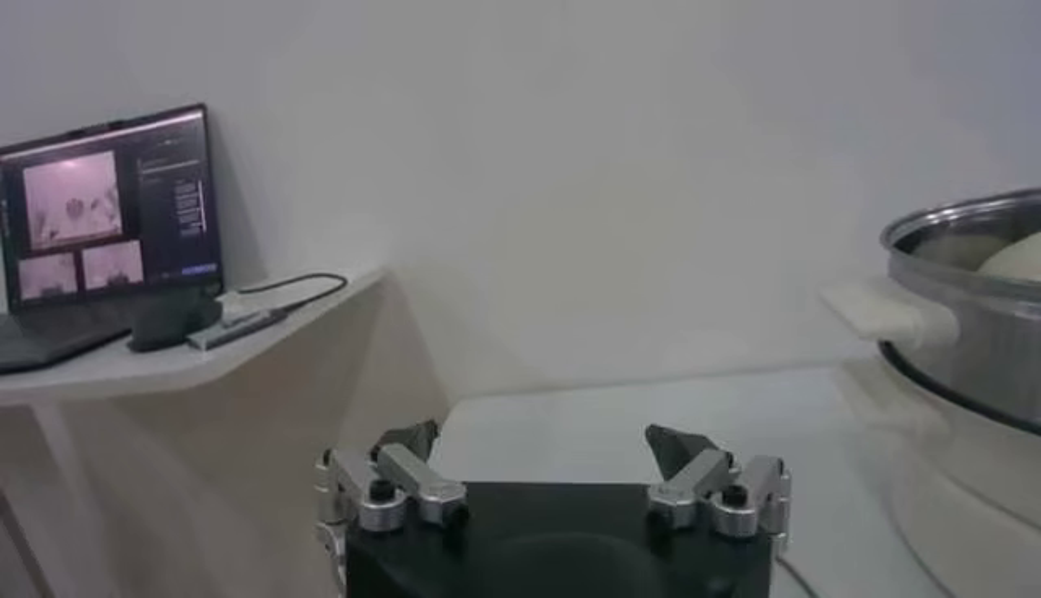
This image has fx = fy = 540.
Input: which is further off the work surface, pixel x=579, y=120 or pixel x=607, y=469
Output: pixel x=579, y=120
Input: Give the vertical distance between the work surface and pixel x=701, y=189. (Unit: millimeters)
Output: ~223 millimeters
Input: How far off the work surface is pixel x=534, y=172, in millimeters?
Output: ~274 millimeters
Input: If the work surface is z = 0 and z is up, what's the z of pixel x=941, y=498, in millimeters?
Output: ~73 millimeters
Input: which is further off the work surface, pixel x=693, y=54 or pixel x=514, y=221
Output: pixel x=693, y=54
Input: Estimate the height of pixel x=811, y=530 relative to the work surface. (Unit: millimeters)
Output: ~0 millimeters
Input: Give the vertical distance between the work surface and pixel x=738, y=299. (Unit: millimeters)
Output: ~89 millimeters
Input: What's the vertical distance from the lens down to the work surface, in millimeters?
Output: ~314 millimeters
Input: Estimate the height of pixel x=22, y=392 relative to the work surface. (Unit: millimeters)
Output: ~193 millimeters
